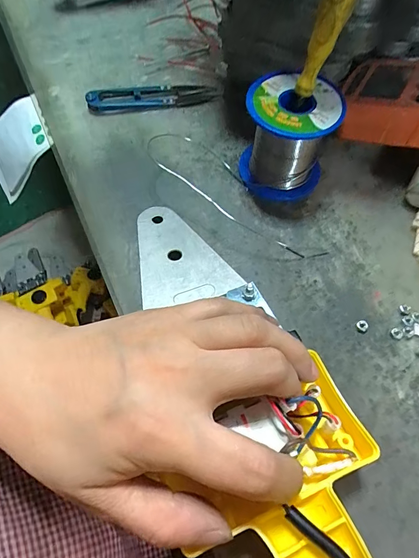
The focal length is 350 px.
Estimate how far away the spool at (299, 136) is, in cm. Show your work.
Edges: (292, 72), (292, 201)
True span ≈ 9.7 cm
Span in pixels = 201 - 72 = 129 px
Distance from the camera = focal length · true span / span in pixels = 350 · 9.7 / 129 = 26.3 cm
